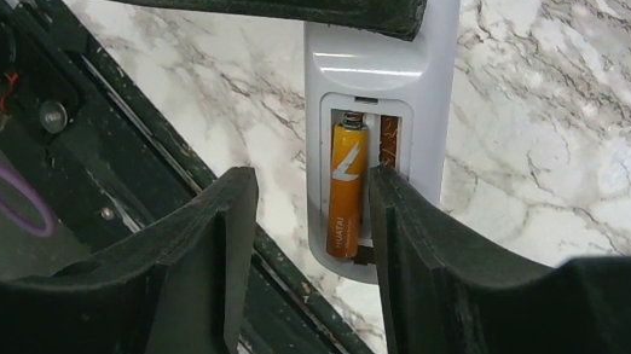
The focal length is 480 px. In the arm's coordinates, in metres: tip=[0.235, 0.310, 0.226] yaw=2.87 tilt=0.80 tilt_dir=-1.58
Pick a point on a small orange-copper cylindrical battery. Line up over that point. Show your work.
Small orange-copper cylindrical battery: at (348, 146)
Going straight down, the gripper lands at: (314, 175)
Gap right in the image ≈ 0.012 m
Gap up in the image ≈ 0.010 m
Image right, in the arm's axes = (cos(yaw), sin(yaw)) = (cos(2.87), sin(2.87)) = (-0.963, 0.268)
Image up, in the arm's axes = (-sin(yaw), cos(yaw)) = (-0.268, -0.963)
Move = gap right × image right + gap up × image up = 0.012 × (-0.963, 0.268) + 0.010 × (-0.268, -0.963) = (-0.014, -0.006) m
Goal = tip + move = (0.235, 0.310) + (-0.014, -0.006) = (0.221, 0.304) m
Length of the move = √((-0.014)² + (-0.006)²) = 0.015 m
Lined up already (within 0.02 m)? 0.015 < 0.02, so yes
